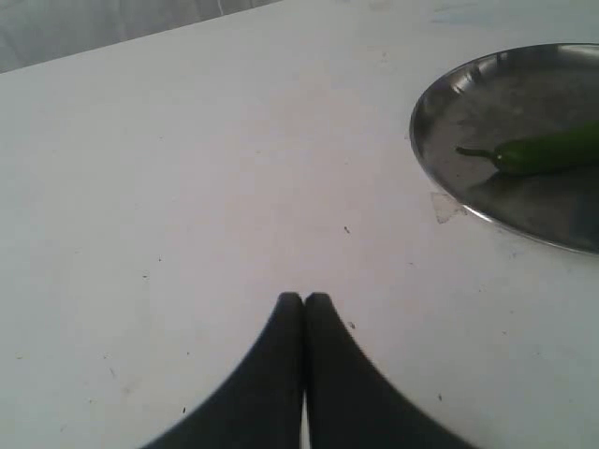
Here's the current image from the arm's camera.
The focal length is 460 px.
Query: Toward which side of the photo does the pepper have to be moved to sit in line with the gripper?
Result: left
Query: In this image, should the gripper shift left or right to narrow the gap between itself and the plate at pixel (524, 206)?
Result: right
